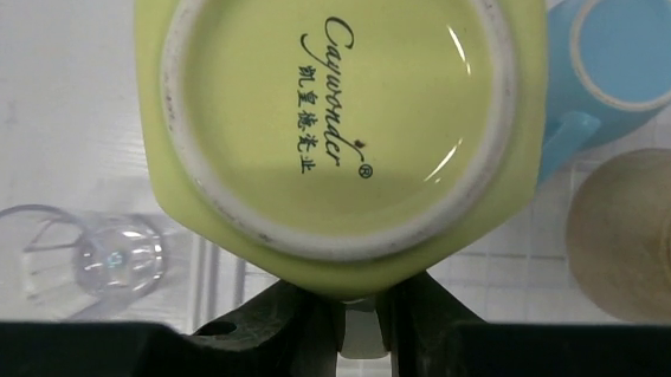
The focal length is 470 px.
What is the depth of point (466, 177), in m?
0.078
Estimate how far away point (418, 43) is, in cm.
7.9
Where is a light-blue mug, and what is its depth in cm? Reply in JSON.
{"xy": [621, 38], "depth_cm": 19.7}
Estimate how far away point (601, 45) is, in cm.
19.6
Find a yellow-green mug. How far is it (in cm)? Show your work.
Pixel: (342, 58)
Edge pixels: (141, 102), (543, 102)
Span in the image = 543 - 141 = 402 px
Real span ≈ 7.0 cm
Depth = focal length · real span / span in the image = 470 · 7.0 / 402 = 8.2 cm
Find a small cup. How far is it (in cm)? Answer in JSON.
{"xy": [660, 218], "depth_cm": 25.5}
